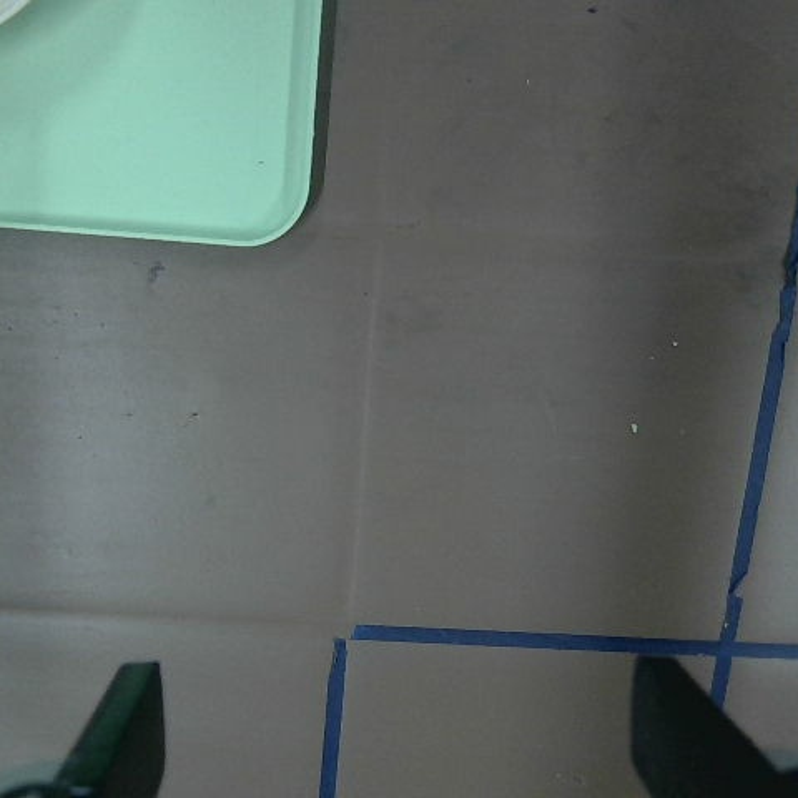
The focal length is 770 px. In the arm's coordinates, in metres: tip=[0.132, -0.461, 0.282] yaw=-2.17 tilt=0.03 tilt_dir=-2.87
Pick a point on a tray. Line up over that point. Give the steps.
Tray: pixel (123, 117)
Spot straight below the gripper: (349, 441)
Gap right in the image ≈ -0.115 m
Gap up in the image ≈ 0.177 m
Image right, in the arm's axes = (cos(yaw), sin(yaw)) = (cos(-2.17), sin(-2.17)) = (-0.564, -0.826)
Image up, in the arm's axes = (-sin(yaw), cos(yaw)) = (0.826, -0.564)
Move = gap right × image right + gap up × image up = -0.115 × (-0.564, -0.826) + 0.177 × (0.826, -0.564) = (0.211, -0.005) m
New position = tip + move = (0.132, -0.461) + (0.211, -0.005) = (0.343, -0.466) m
Length of the move = √(0.211² + (-0.005)²) = 0.211 m
Lined up before moving (within 0.02 m)? 0.211 ≥ 0.02, so no
